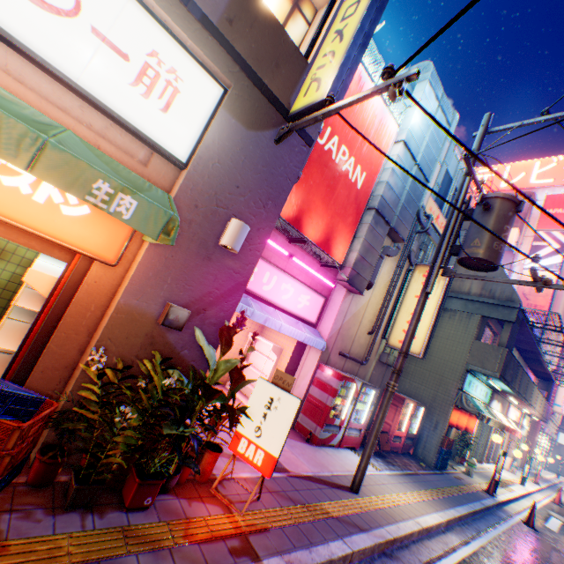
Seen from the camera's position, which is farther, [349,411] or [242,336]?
[242,336]

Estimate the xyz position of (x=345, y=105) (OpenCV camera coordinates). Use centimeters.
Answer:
(78, -219, 350)

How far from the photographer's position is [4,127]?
2.19 metres

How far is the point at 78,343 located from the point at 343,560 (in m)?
4.73

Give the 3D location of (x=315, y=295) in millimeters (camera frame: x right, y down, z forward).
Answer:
(1035, 428, 8828)

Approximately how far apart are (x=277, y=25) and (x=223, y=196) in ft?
8.99

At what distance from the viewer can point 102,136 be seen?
3598mm

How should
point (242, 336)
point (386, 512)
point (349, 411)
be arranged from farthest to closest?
point (242, 336) → point (349, 411) → point (386, 512)

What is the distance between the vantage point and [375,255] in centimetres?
901

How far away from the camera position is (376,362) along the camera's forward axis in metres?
10.9

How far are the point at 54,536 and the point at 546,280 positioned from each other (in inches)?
302

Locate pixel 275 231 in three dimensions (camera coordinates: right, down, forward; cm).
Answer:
(-18, -138, 769)

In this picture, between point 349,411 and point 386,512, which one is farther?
point 349,411

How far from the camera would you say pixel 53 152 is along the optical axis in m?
2.37

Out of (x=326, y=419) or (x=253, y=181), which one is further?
(x=326, y=419)

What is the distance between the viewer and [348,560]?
13.6 ft

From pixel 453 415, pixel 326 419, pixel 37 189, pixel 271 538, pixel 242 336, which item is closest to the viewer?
pixel 37 189

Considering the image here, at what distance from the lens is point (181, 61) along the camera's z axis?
12.0ft

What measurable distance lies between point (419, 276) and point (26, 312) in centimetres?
1120

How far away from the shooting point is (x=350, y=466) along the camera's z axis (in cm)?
743

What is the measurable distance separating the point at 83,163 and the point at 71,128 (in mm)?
1149

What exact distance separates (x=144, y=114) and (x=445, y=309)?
13917 mm

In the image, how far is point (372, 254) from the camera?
888 centimetres
